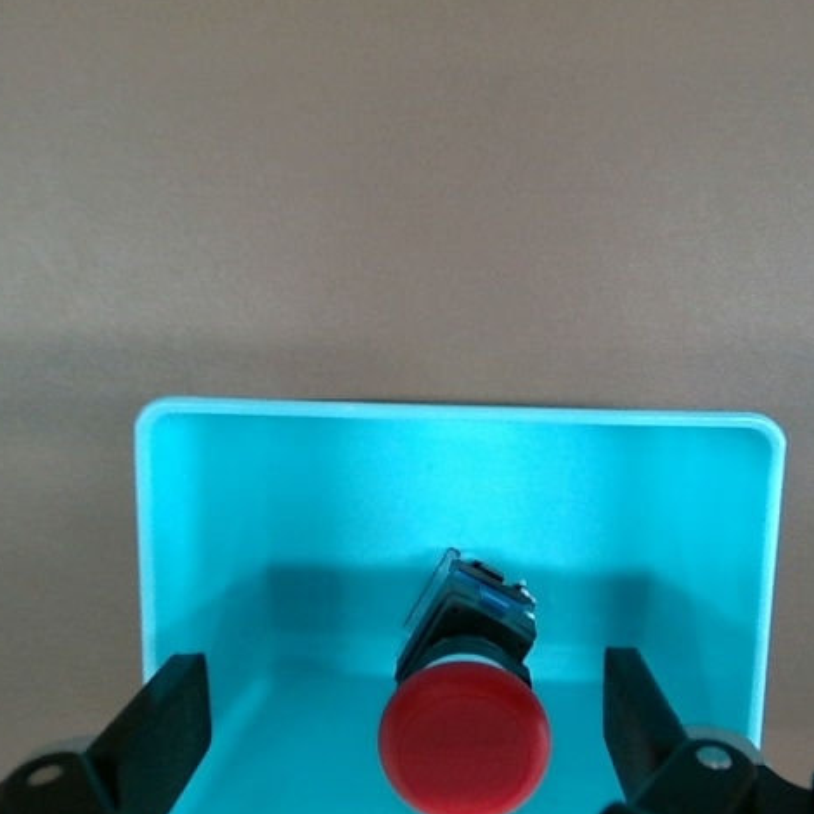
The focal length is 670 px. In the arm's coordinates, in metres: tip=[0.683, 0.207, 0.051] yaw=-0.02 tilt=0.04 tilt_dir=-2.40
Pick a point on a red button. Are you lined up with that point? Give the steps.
Red button: pixel (466, 749)
Spot straight below the gripper: (410, 666)
Gap right in the image ~ 0.014 m
Gap up in the image ~ -0.011 m
Image right, in the arm's axes = (cos(yaw), sin(yaw)) = (cos(-0.02), sin(-0.02)) = (1.000, -0.020)
Image up, in the arm's axes = (-sin(yaw), cos(yaw)) = (0.020, 1.000)
Move = gap right * image right + gap up * image up = 0.014 * (1.000, -0.020) + (-0.011) * (0.020, 1.000) = (0.014, -0.011) m
New position = tip + move = (0.683, 0.207) + (0.014, -0.011) = (0.697, 0.196) m
Length of the move = sqrt(0.014**2 + (-0.011)**2) = 0.018 m
Lined up (within 0.02 m)? 0.018 < 0.02, so yes
